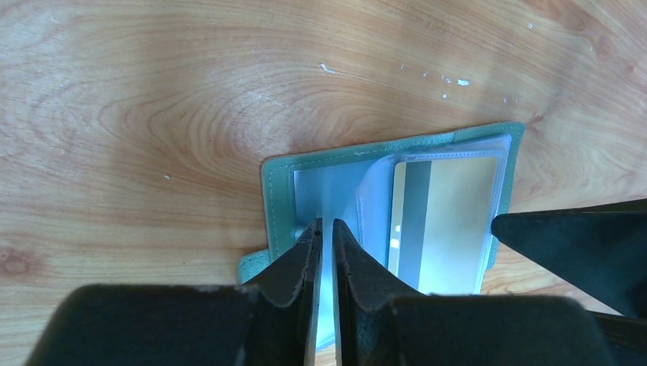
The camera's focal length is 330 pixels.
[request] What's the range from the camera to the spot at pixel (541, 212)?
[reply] Roughly 16.5 centimetres from the viewpoint.
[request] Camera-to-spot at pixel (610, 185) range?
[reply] That's 29.3 centimetres.
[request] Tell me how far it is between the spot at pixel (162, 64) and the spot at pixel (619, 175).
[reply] Looks like 37.4 centimetres.
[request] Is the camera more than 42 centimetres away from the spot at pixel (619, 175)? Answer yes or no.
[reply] No.
